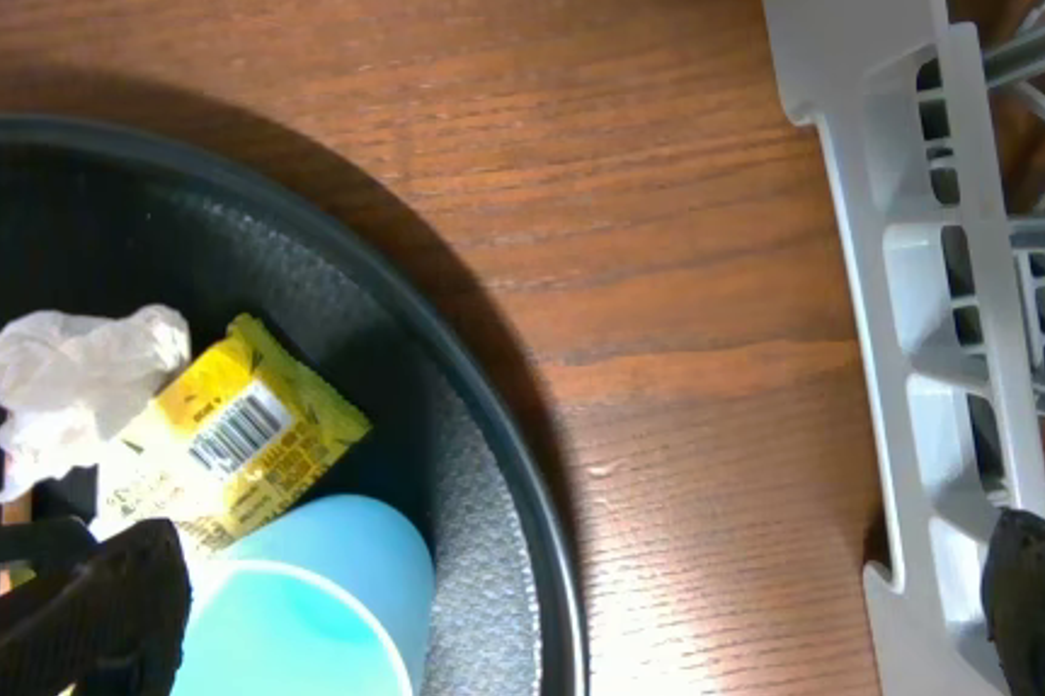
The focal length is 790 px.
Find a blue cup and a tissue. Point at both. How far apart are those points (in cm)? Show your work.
Blue cup: pixel (309, 626), depth ≈ 26.3 cm
Tissue: pixel (76, 369), depth ≈ 22.7 cm
Offset in the image plane ≈ 10.5 cm
Depth offset = 26.3 − 22.7 = 3.6 cm
Distance = √(offset in the image plane² + depth offset²) = √(10.5² + 3.6²) = 11.1 cm
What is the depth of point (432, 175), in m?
0.265
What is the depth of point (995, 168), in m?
0.166
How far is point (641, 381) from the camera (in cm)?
27.0
